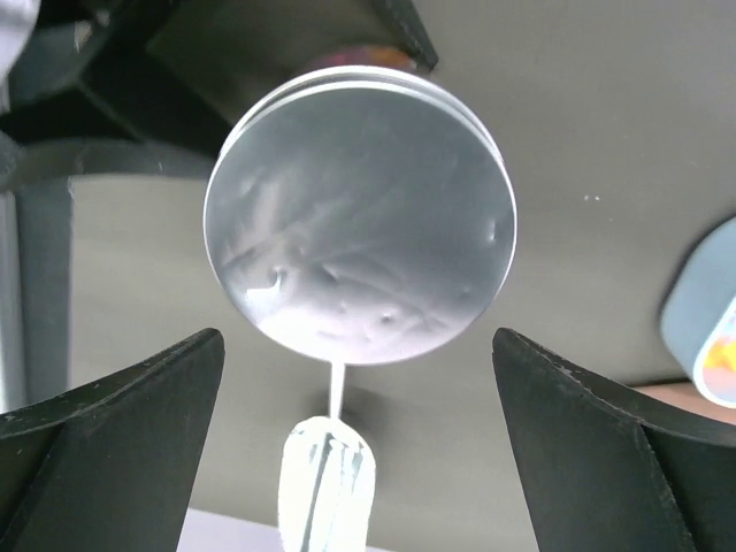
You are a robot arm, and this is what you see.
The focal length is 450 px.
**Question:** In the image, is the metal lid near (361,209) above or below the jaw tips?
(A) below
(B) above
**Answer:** (B)

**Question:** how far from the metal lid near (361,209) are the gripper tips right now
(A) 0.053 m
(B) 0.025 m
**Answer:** (A)

